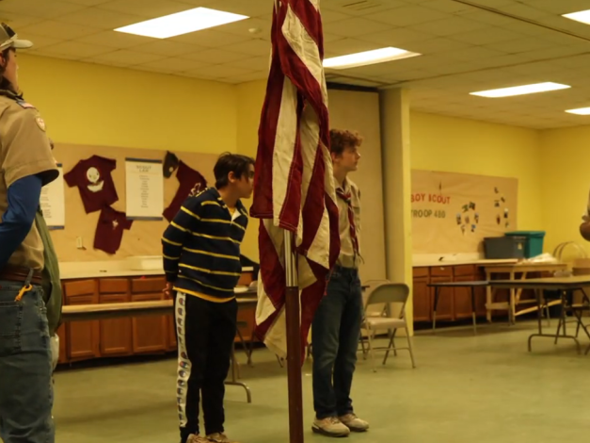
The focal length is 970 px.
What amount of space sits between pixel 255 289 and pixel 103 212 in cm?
279

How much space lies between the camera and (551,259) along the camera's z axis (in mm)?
14448

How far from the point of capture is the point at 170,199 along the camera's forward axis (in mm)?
11230

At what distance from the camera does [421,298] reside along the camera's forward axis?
13.3 m

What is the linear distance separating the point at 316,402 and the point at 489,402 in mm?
1641

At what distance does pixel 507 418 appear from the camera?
5.98m

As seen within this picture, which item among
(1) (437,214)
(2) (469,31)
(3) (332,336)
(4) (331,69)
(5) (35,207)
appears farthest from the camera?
(1) (437,214)

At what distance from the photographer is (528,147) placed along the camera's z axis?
54.8ft

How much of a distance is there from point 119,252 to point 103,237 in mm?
255

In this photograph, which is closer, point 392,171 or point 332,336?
point 332,336

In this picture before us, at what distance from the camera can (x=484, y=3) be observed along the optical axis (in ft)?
27.1

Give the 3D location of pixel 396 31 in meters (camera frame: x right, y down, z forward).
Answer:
(0.96, -1.79, 9.21)

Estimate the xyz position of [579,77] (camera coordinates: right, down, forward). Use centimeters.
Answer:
(349, -176, 1180)

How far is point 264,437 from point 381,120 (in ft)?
24.1

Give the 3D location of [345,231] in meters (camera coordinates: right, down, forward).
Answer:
(0.27, 0.05, 5.22)

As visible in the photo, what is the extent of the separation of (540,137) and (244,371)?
9840 millimetres

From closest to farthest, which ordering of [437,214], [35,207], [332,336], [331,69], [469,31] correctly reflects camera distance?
1. [35,207]
2. [332,336]
3. [469,31]
4. [331,69]
5. [437,214]

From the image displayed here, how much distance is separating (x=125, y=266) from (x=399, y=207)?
3510 mm

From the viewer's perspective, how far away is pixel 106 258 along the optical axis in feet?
35.1

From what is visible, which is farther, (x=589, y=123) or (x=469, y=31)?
(x=589, y=123)

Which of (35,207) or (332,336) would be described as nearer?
(35,207)

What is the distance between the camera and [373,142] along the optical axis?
1209 centimetres

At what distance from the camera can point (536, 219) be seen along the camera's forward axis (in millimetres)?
16764
